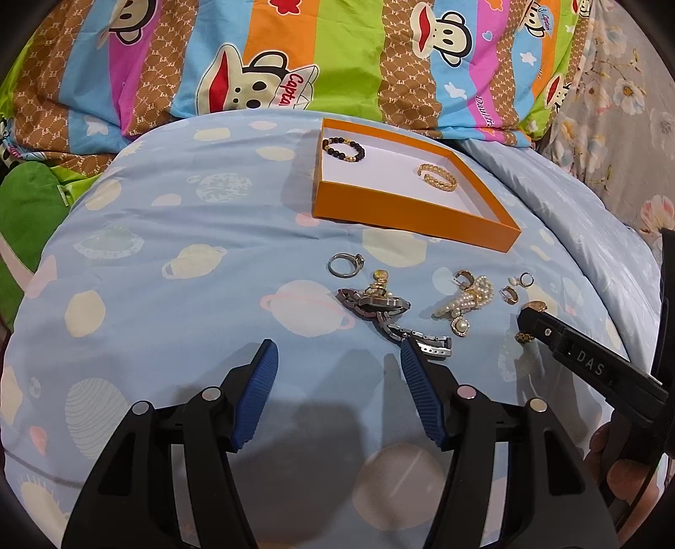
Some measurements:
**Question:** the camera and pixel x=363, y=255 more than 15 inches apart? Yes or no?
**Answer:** No.

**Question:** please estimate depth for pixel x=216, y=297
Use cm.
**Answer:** Around 13.7 centimeters.

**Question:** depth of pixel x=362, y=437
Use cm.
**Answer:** Maybe 10.4 centimeters.

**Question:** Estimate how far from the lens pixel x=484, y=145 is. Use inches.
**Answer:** It's roughly 18.3 inches from the lens.

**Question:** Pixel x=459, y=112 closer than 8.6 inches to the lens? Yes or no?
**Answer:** No.

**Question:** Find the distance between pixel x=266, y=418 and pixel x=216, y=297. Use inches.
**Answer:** approx 2.9 inches

